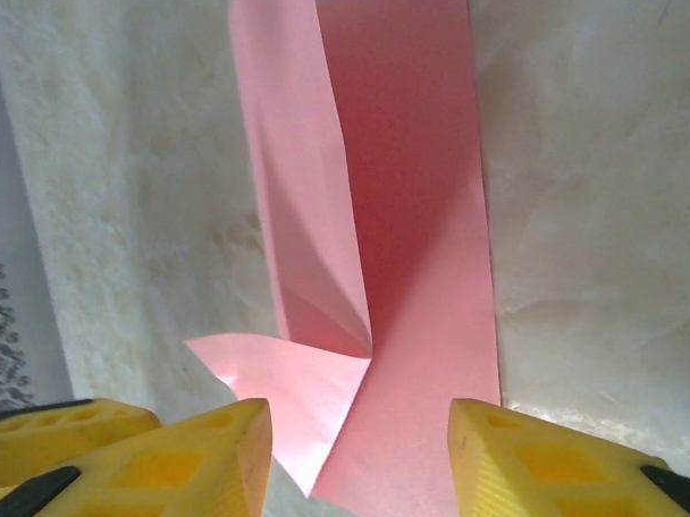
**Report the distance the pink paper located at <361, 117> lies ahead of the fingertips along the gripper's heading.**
8.1 cm

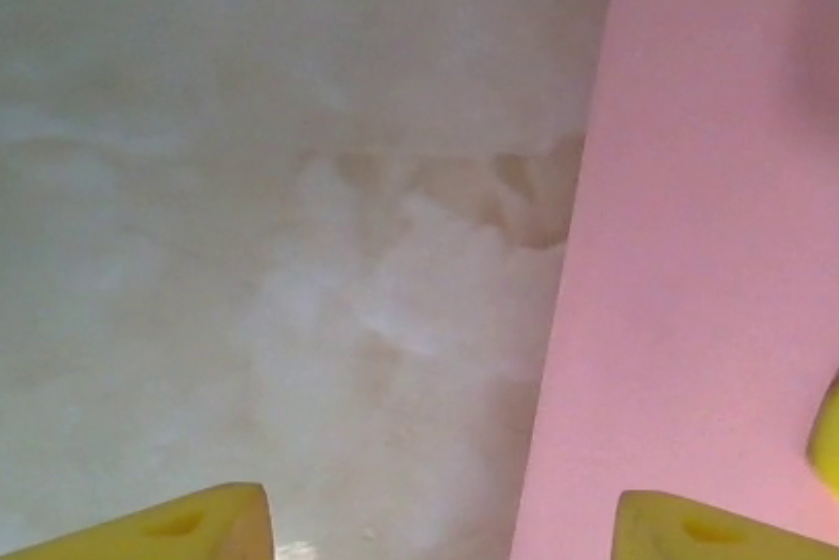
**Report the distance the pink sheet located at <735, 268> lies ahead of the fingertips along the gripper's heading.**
4.8 cm

